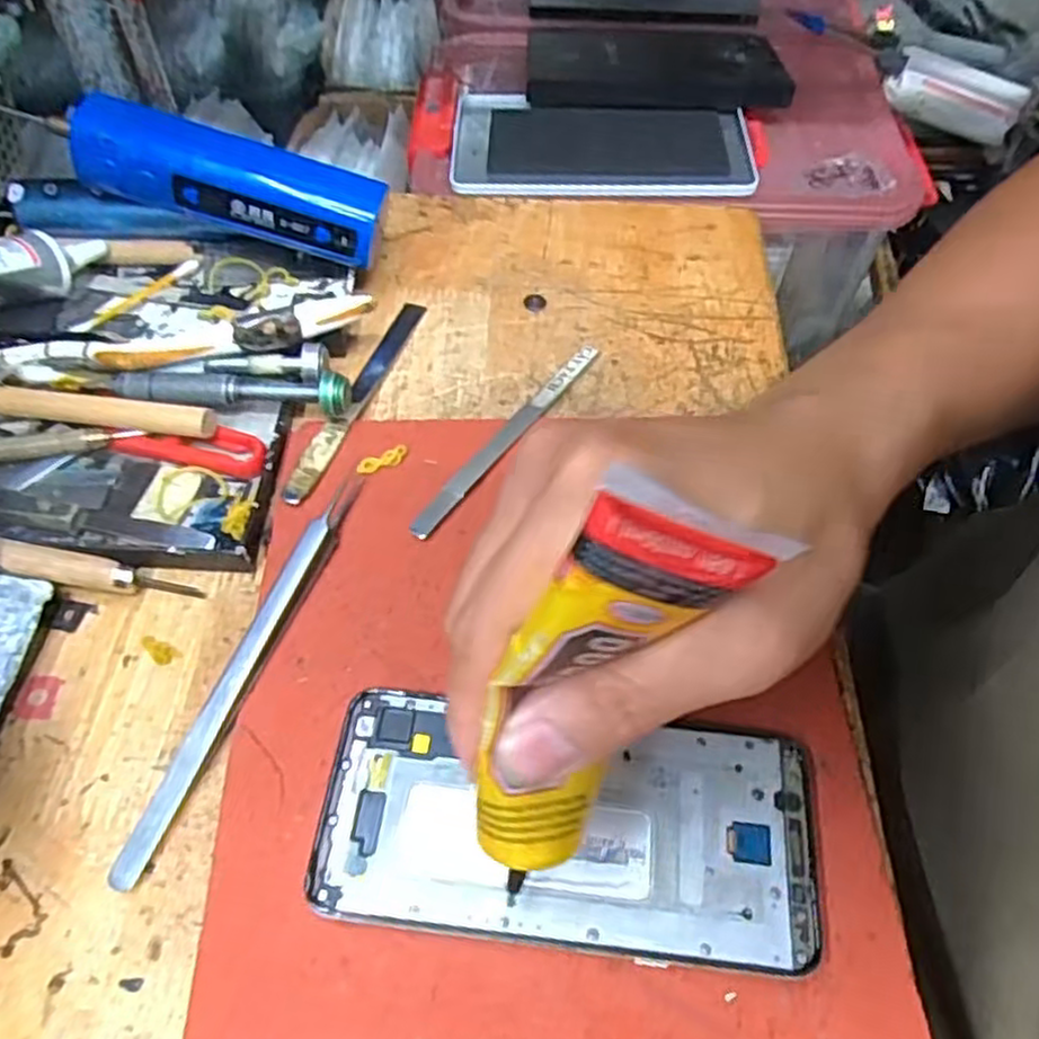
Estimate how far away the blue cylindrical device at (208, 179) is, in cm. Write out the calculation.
Edges: (70, 132), (378, 226)
True size ~ 14.4 cm
Size in pixels = sqrt((378 - 70)**2 + (226 - 132)**2) = 322 px
Focal length ~ 810 px
Distance from the camera = focal length * true size / size in pixels = 810 * 14.4 / 322 = 36.2 cm
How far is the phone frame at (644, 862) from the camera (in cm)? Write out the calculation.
Edges: (324, 800), (817, 859)
True size ~ 15.3 cm
Size in pixels = sqrt((817 - 324)**2 + (859 - 800)**2) = 497 px
Distance from the camera = focal length * true size / size in pixels = 810 * 15.3 / 497 = 24.9 cm
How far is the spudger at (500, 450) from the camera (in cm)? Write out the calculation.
Edges: (592, 347), (413, 535)
True size ~ 10.9 cm
Size in pixels = sqrt((592 - 413)**2 + (535 - 347)**2) = 260 px
Distance from the camera = focal length * true size / size in pixels = 810 * 10.9 / 260 = 34.0 cm
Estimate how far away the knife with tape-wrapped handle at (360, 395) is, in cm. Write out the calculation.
Edges: (417, 305), (287, 504)
True size ~ 10.3 cm
Size in pixels = sqrt((417 - 287)**2 + (504 - 305)**2) = 238 px
Distance from the camera = focal length * true size / size in pixels = 810 * 10.3 / 238 = 35.1 cm
